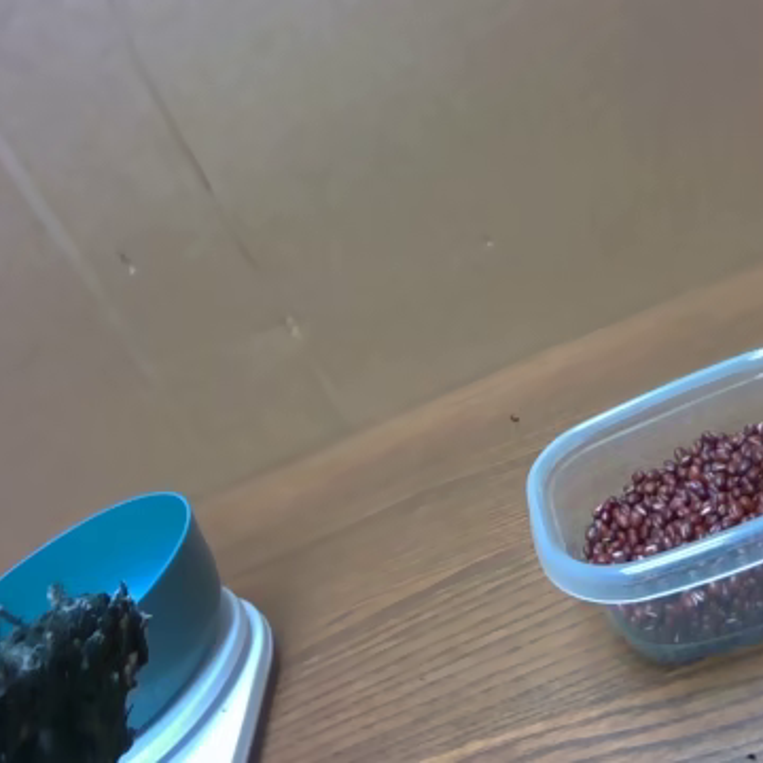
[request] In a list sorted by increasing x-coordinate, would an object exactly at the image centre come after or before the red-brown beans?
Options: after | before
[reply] before
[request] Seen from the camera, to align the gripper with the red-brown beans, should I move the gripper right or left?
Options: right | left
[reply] right
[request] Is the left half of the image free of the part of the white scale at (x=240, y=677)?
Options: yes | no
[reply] no
